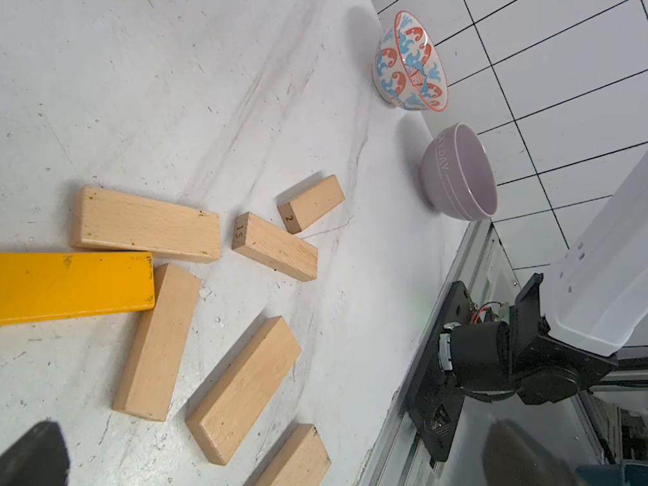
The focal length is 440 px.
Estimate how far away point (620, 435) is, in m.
0.838
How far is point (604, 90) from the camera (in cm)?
55.3
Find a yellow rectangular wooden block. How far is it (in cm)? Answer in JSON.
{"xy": [7, 287], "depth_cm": 19.1}
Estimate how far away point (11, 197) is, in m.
0.216
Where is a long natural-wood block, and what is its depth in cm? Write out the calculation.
Location: (223, 419)
Edge pixels: (201, 449), (287, 325)
Size in pixels = √((287 - 201)² + (449 - 325)²) = 151 px
Physical size ≈ 9.1 cm
Depth = focal length × physical size / size in pixels = 440 × 9.1 / 151 = 26.5 cm
